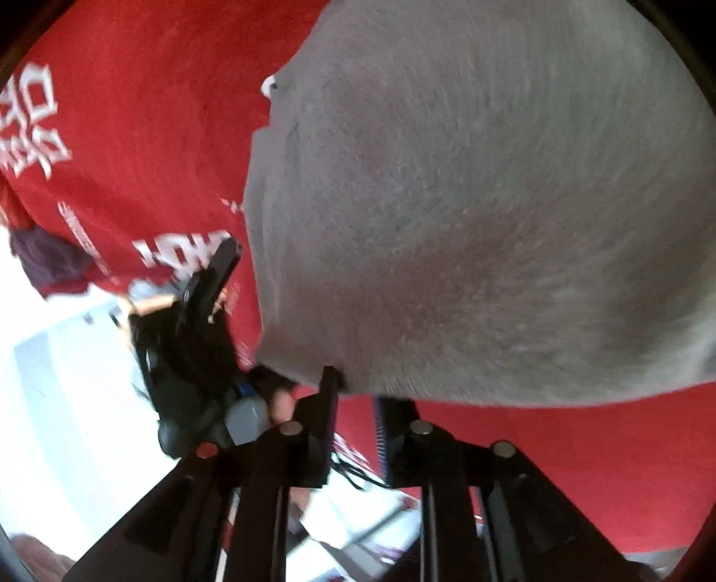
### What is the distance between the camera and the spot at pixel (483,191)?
~9.3 cm

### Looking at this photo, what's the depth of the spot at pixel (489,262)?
~9.5 cm

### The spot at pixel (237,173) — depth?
~38.3 cm

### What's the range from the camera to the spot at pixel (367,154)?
~13.4 cm

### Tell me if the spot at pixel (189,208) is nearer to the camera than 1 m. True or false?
true

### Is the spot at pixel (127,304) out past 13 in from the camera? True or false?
true

